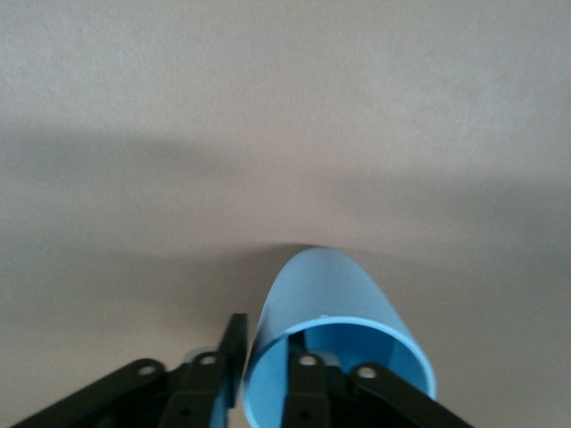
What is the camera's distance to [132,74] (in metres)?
0.204

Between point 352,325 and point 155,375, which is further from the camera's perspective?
point 352,325

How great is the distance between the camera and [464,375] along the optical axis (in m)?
0.260

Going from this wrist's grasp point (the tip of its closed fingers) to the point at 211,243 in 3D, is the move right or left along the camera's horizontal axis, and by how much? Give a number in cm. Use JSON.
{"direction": "left", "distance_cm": 4.1}

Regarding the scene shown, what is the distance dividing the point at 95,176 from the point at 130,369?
0.150 meters

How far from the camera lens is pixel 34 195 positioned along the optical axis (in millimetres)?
222

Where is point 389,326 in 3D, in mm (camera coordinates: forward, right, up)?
(133, 39, -42)

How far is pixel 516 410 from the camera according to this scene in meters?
0.269

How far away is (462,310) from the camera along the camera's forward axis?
246 mm

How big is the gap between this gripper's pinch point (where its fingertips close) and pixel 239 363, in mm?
28

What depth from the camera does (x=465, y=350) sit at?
25.5cm

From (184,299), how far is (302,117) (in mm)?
147

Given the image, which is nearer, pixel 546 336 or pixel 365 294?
pixel 365 294

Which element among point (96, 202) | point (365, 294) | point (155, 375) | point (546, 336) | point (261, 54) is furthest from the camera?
point (546, 336)

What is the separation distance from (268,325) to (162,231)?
11.6 centimetres

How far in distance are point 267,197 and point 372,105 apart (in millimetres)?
86

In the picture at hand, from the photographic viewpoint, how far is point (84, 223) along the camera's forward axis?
227 mm

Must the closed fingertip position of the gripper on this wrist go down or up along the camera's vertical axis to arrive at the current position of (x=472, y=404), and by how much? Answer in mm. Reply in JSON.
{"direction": "down", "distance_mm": 83}

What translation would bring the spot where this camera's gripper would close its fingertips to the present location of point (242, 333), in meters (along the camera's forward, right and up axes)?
(-0.018, -0.009, 0.013)

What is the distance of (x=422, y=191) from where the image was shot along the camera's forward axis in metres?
0.224

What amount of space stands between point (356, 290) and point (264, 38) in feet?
0.493

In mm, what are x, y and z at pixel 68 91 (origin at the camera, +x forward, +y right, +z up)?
(206, -132, 76)

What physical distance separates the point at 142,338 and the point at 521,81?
0.993 ft

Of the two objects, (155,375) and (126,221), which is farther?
(126,221)

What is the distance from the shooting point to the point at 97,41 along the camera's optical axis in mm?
199

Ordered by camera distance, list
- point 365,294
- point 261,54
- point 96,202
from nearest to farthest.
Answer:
1. point 365,294
2. point 261,54
3. point 96,202

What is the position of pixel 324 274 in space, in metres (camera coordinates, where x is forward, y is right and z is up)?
(0.180, 0.019, -0.029)
